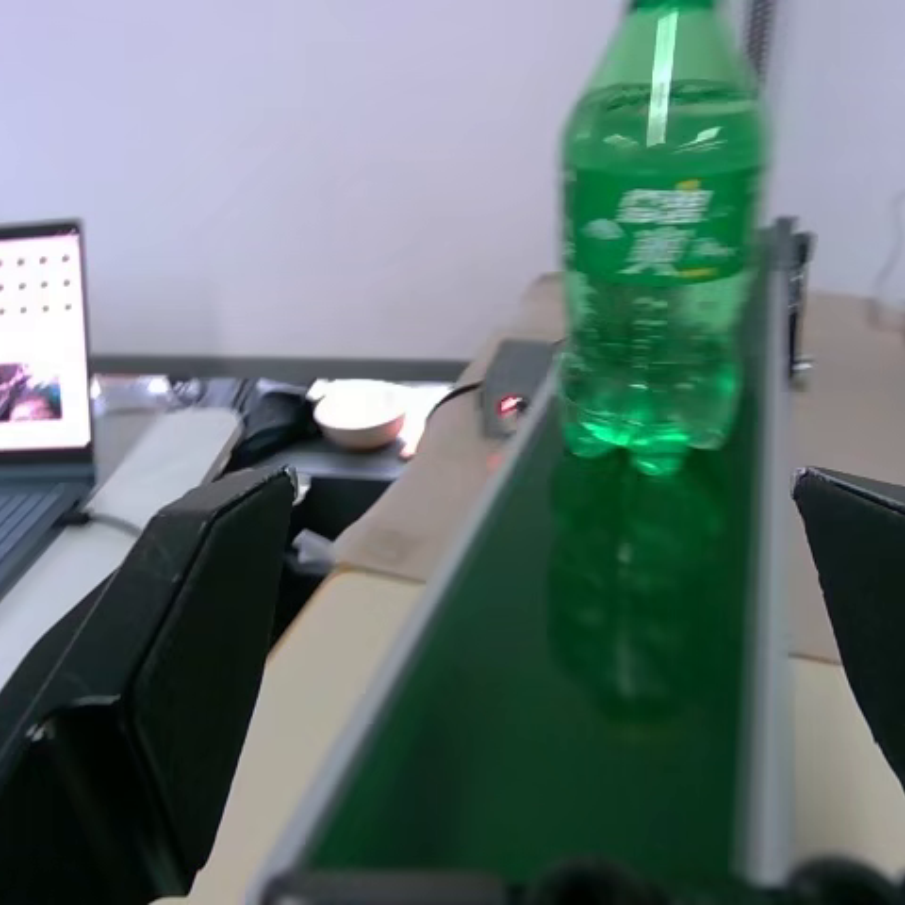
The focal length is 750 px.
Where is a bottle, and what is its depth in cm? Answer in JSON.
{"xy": [664, 132], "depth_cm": 20.8}
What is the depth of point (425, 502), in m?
0.373
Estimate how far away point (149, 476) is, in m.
0.650
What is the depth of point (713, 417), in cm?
24.7
